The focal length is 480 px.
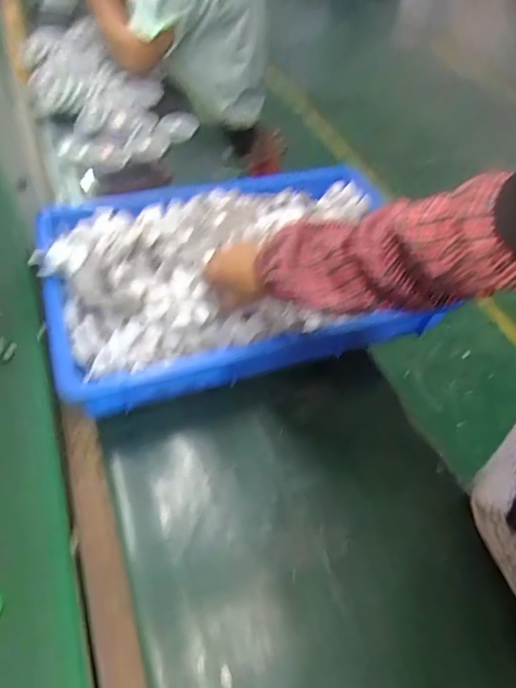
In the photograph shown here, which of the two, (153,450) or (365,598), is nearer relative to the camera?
(365,598)

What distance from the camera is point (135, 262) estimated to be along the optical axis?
26.62 inches

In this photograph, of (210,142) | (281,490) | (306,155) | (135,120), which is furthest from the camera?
(306,155)

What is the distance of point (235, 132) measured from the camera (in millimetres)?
1194

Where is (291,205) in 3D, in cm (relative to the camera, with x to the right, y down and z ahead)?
(5.3, -21.9, 75.3)

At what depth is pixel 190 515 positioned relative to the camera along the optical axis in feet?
1.73

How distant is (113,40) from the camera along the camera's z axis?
2.927 feet

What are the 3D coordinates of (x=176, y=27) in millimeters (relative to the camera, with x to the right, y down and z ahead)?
(-155, -600, 906)

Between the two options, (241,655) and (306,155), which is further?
(306,155)

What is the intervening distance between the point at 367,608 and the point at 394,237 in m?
0.38

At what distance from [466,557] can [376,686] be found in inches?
6.53

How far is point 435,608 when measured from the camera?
1.652 feet

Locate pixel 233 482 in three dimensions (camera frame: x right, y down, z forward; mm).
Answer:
(-28, 161, 555)

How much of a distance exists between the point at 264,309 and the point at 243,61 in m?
0.70

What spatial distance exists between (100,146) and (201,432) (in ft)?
2.07

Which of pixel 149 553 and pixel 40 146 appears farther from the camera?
pixel 40 146

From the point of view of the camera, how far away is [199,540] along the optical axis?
51.4cm

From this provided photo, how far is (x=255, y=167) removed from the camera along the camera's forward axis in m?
1.41

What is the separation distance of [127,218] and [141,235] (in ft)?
0.35

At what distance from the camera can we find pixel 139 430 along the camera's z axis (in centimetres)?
60.5

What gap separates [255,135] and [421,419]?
987 mm

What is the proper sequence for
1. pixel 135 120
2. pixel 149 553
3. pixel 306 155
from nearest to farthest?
pixel 149 553 → pixel 135 120 → pixel 306 155

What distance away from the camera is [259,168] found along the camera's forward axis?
143.3 centimetres
